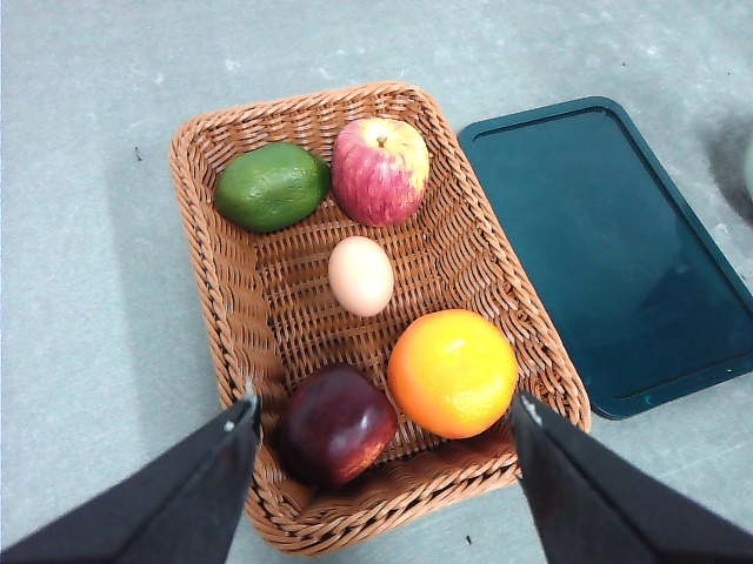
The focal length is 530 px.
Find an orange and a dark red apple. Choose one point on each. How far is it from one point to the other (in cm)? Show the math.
Orange: pixel (453, 367), depth ≈ 30.2 cm
Dark red apple: pixel (338, 423), depth ≈ 28.4 cm
Gap across the image ≈ 6.9 cm
Depth gap = 30.2 - 28.4 = 1.8 cm
Straight-line distance = √(gap across the image² + depth gap²) = √(6.9² + 1.8²) = 7.1 cm
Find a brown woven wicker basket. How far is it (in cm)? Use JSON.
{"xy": [278, 326], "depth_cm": 36.9}
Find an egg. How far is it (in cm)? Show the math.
Pixel: (361, 281)
Opposite edges: (361, 236), (361, 315)
Apparent size = 315 - 236 = 79 px
Actual size ≈ 5.4 cm
Depth = focal length · actual size / apparent size = 530 · 5.4 / 79 = 36.2 cm
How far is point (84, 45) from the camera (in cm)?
49.5
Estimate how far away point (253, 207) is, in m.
0.363
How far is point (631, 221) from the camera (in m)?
0.443
